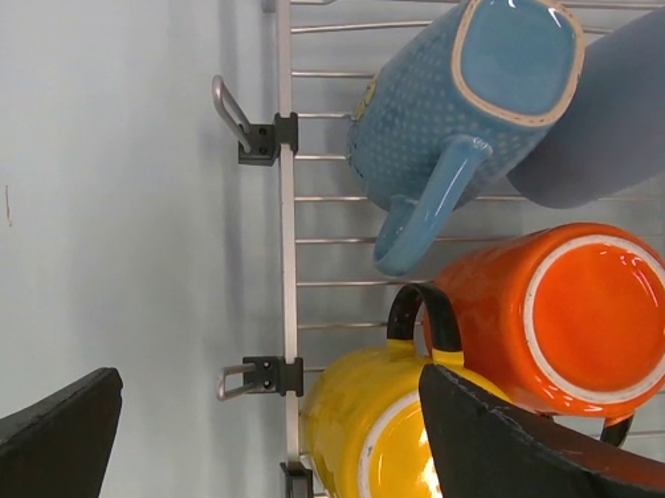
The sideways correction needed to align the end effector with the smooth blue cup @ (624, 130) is 15.5 centimetres right.
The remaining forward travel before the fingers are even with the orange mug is 5.3 centimetres.
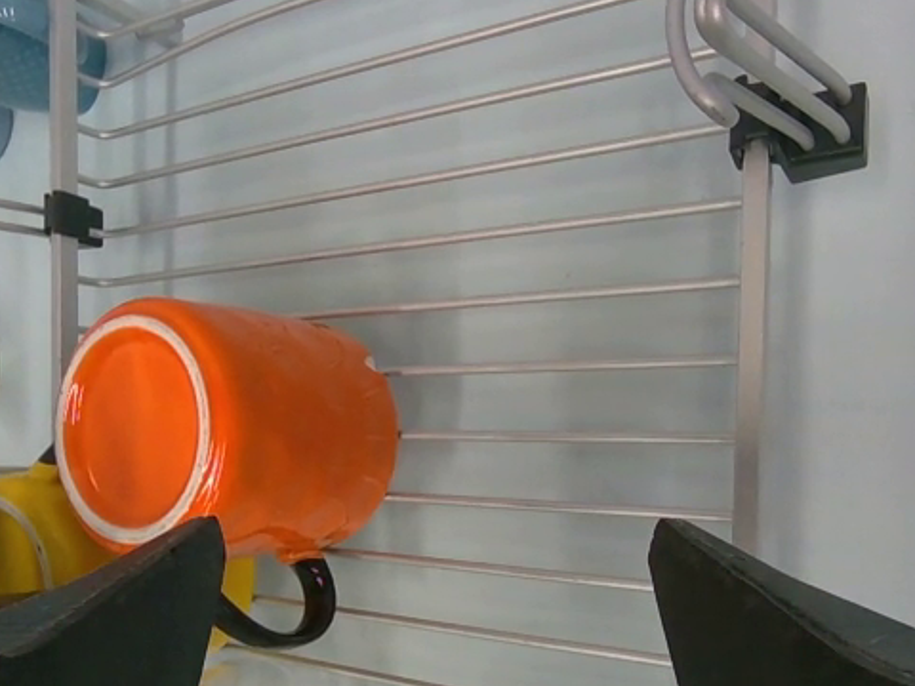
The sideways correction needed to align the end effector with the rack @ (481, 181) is 1.8 centimetres right.
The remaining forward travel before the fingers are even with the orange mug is 6.4 centimetres.
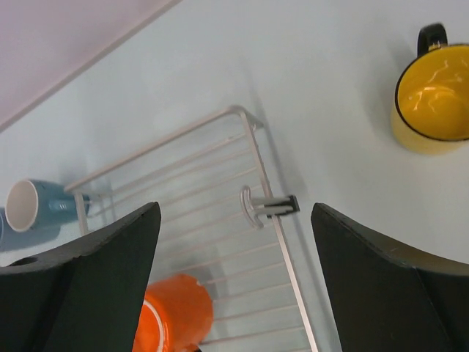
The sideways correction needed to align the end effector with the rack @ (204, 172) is 4.9 centimetres left.
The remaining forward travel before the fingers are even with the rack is 19.7 centimetres.
